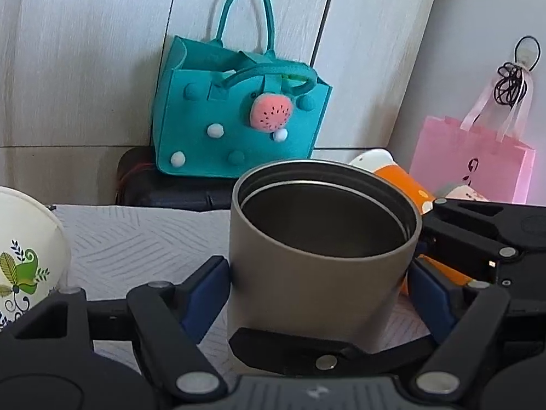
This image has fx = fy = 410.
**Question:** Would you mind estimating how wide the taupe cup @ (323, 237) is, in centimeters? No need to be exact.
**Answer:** Close to 6 cm.

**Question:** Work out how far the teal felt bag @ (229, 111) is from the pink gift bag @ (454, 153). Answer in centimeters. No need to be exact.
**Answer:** roughly 54 cm

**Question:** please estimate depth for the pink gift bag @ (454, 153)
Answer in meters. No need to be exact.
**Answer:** The depth is 0.93 m.

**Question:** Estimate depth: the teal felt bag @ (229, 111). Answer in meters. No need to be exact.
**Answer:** About 0.65 m.

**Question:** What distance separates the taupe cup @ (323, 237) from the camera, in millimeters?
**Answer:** I'd estimate 183 mm.

